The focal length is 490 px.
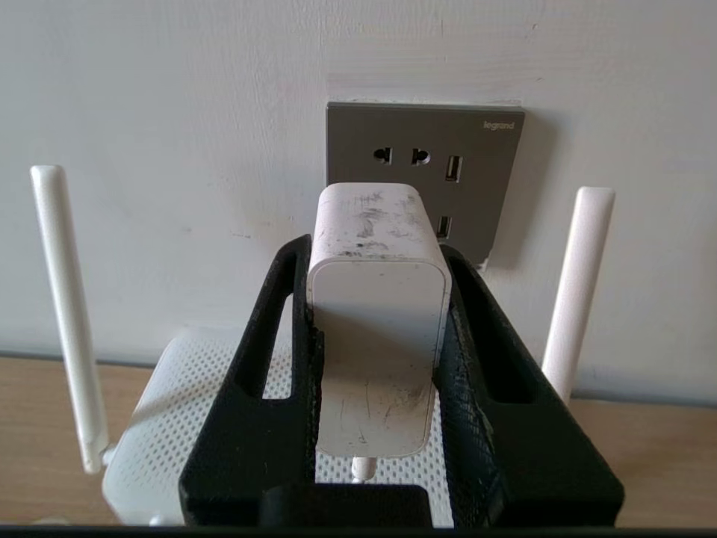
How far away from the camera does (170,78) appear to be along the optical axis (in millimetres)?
227

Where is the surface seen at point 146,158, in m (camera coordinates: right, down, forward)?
(-0.113, -0.059, 0.251)

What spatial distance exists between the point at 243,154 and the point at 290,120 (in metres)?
0.03

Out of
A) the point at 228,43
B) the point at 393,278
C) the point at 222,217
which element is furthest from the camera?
the point at 222,217

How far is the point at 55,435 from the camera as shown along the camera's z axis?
291mm

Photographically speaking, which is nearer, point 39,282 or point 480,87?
point 480,87

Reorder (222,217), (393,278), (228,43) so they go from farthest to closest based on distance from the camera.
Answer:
1. (222,217)
2. (228,43)
3. (393,278)

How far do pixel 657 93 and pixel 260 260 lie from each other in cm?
21.2

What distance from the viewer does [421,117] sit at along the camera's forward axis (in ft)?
0.74

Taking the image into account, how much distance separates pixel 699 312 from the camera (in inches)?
11.38

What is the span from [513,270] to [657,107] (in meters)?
0.10

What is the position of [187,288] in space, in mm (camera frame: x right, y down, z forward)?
(-107, 12, 297)

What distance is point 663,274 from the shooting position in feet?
0.90

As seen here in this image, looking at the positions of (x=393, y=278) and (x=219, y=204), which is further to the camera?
(x=219, y=204)

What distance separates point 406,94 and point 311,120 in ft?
0.15

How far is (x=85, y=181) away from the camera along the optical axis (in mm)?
260

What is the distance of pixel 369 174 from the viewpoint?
0.24 m

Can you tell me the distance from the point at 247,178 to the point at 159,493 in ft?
0.54

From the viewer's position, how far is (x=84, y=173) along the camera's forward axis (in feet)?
0.84

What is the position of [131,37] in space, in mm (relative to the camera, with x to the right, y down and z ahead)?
(-105, -106, 217)

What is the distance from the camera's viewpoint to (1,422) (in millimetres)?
301

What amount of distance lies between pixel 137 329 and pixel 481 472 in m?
0.30
